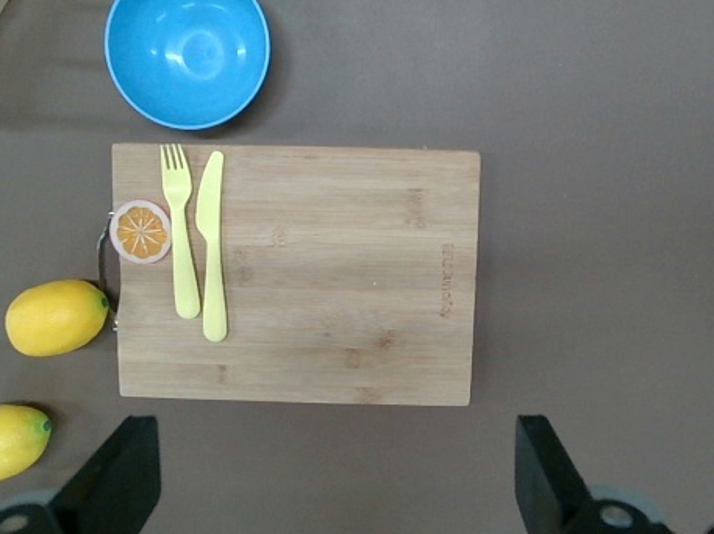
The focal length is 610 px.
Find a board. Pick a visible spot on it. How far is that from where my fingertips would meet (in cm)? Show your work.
Where the fingertips would meet: pixel (338, 429), depth ≈ 16.4 cm
Board: pixel (327, 274), depth ≈ 54.9 cm
Ahead = object depth − fingertip depth = 54.9 − 16.4 = 38.5 cm
Right of the fingertips ≈ -3.4 cm
Down from the fingertips ≈ 0.4 cm
Total distance = √(ahead² + right² + down²) = √(38.5² + (-3.4)² + 0.4²) = 38.7 cm
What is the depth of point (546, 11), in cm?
53.5
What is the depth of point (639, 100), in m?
0.54
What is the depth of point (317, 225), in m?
0.54
